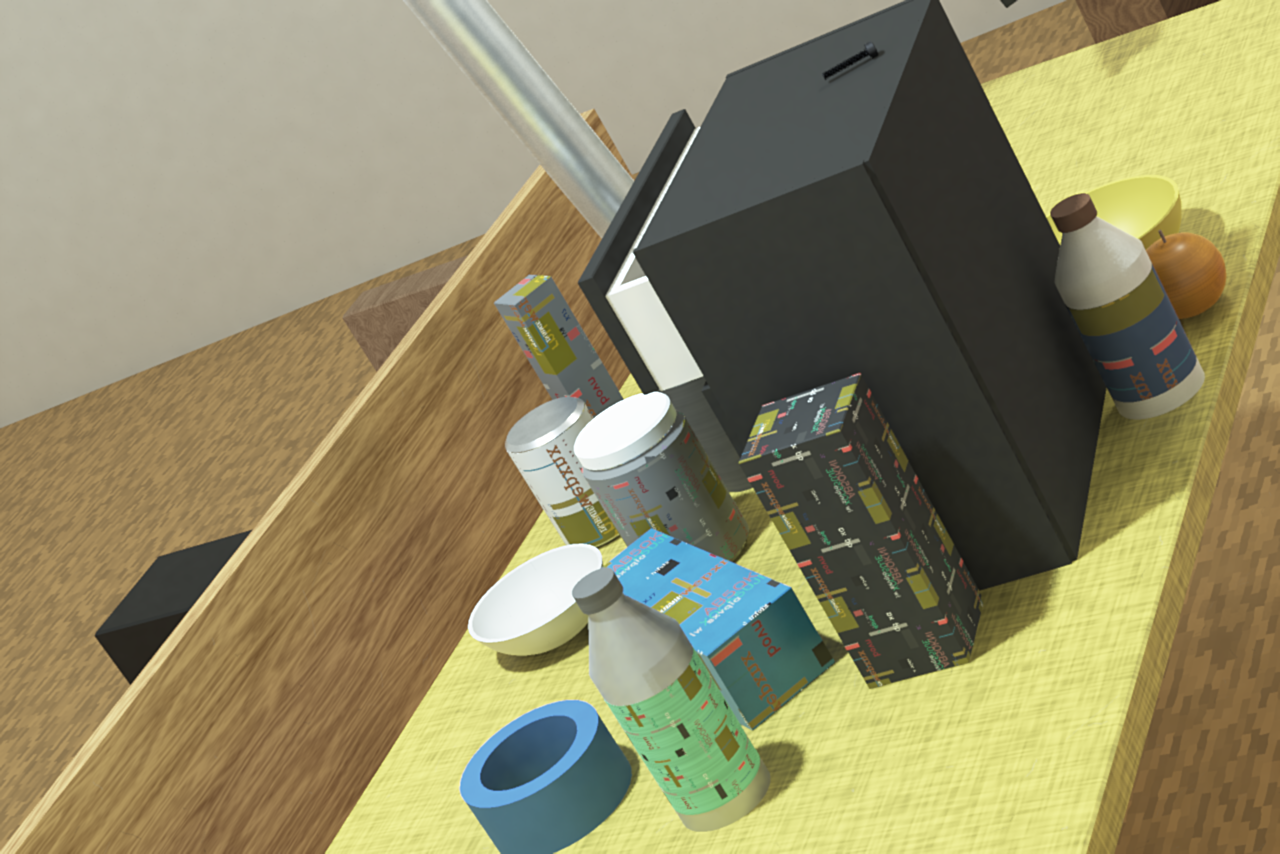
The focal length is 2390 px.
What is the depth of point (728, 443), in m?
1.888
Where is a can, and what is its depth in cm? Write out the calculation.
Pixel: (560, 470)
Endpoints: (535, 409), (614, 539)
Apparent size = √((614 − 535)² + (539 − 409)²) = 152 px
Physical size ≈ 12.4 cm
Distance from the camera = focal length × physical size ÷ apparent size = 2390 × 12.4 ÷ 152 = 195.0 cm
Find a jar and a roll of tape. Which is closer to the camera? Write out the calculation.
Jar: pixel (658, 477), depth ≈ 177.4 cm
Roll of tape: pixel (557, 793), depth ≈ 157.9 cm
Comparison: 157.9 < 177.4
Closer: roll of tape
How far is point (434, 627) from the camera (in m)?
2.189
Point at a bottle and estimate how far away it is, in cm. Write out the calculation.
Pixel: (669, 707)
Endpoints: (587, 575), (739, 818)
Apparent size = √((739 − 587)² + (818 − 575)²) = 287 px
Physical size ≈ 18.6 cm
Distance from the camera = focal length × physical size ÷ apparent size = 2390 × 18.6 ÷ 287 = 154.9 cm
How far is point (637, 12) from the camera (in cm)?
524.2
